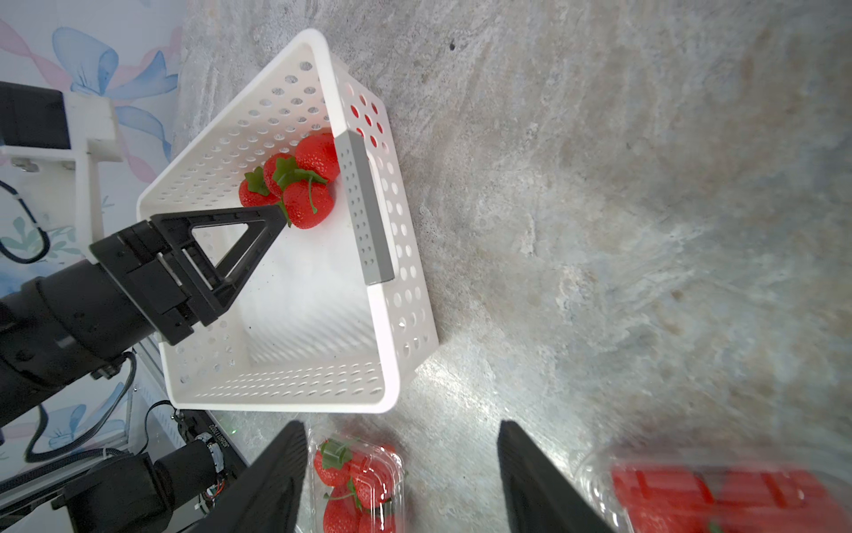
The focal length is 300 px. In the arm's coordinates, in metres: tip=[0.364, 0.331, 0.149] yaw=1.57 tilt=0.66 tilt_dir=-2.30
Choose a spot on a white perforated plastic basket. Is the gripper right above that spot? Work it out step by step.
White perforated plastic basket: at (276, 406)
Spot straight below the gripper: (504, 336)
Gap right in the picture ≈ -0.137 m
Gap up in the picture ≈ -0.045 m
Picture right, in the arm's axes = (cos(yaw), sin(yaw)) = (cos(1.57), sin(1.57)) = (0.001, 1.000)
Picture up, in the arm's axes = (-sin(yaw), cos(yaw)) = (-1.000, 0.001)
Move = gap right × picture right + gap up × picture up = -0.137 × (0.001, 1.000) + (-0.045) × (-1.000, 0.001) = (0.045, -0.137) m
New position = tip + move = (0.364, 0.331) + (0.045, -0.137) = (0.409, 0.194) m
Length of the move = √(0.045² + (-0.137)²) = 0.144 m
Lined up (within 0.02 m)? 0.144 ≥ 0.02, so no
